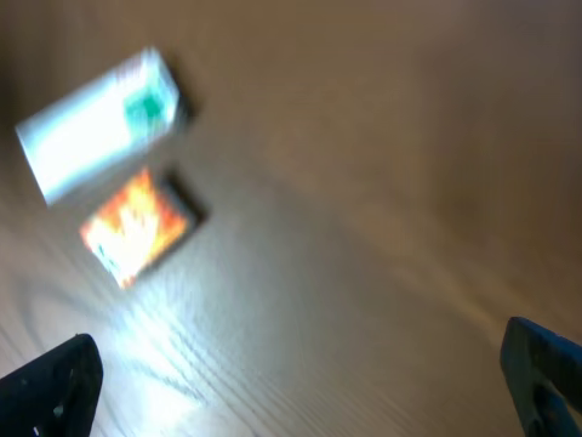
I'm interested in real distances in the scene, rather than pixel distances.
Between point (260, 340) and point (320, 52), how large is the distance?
224mm

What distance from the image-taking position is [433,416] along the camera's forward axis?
0.289 meters

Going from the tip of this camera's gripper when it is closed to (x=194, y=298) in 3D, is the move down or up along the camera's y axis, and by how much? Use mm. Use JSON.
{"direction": "down", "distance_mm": 28}

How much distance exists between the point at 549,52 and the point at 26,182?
0.417 meters

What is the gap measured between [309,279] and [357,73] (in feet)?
0.518

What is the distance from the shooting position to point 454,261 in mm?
285

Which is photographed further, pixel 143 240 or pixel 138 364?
pixel 138 364

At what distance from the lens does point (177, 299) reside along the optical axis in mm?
314

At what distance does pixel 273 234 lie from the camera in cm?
30.1

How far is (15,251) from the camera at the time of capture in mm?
331

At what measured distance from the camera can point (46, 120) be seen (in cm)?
32.2

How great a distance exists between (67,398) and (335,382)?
0.250m

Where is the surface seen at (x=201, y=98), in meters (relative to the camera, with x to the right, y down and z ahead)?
(-0.069, -0.093, 0.306)

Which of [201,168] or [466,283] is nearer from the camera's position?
[466,283]

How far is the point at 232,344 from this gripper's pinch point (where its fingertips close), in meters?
0.228

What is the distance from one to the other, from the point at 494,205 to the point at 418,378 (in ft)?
0.450

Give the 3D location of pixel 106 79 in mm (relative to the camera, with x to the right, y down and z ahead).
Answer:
(-149, -112, 316)

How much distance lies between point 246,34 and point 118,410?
1.044 feet

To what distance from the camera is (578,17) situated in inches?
10.66

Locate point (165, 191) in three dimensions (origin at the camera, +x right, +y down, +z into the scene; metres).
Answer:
(-0.093, -0.020, 0.293)

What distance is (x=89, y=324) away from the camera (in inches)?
12.75

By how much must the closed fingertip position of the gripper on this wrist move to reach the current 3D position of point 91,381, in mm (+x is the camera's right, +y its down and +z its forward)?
(-44, 1, -10)

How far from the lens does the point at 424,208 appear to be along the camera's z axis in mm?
286

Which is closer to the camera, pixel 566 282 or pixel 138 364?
pixel 566 282

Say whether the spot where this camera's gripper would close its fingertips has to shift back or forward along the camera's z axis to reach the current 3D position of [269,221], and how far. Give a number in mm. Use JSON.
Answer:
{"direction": "forward", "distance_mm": 206}
